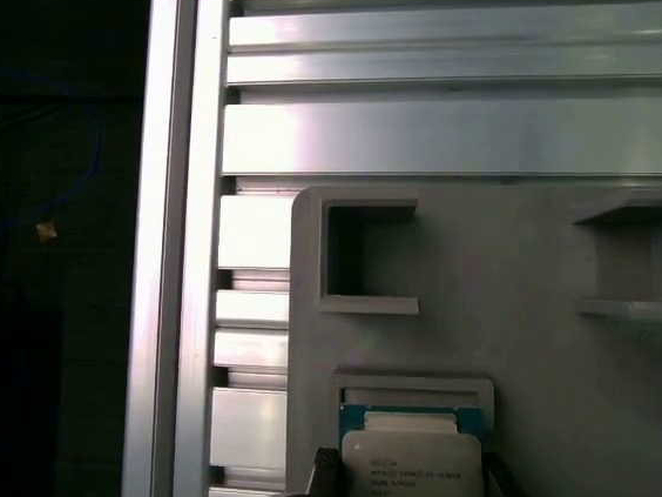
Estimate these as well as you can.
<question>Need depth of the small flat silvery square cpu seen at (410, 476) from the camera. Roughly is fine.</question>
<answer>Somewhere near 0.12 m.</answer>
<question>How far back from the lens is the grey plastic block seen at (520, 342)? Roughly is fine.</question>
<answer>Somewhere near 0.17 m.</answer>
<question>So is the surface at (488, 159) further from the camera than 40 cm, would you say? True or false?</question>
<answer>false</answer>
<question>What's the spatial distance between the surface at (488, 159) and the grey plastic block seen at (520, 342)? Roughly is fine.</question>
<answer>My estimate is 0.07 m.</answer>
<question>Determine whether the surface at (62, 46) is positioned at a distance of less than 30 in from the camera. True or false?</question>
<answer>false</answer>
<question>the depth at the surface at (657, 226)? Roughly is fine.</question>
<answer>0.16 m or so.</answer>
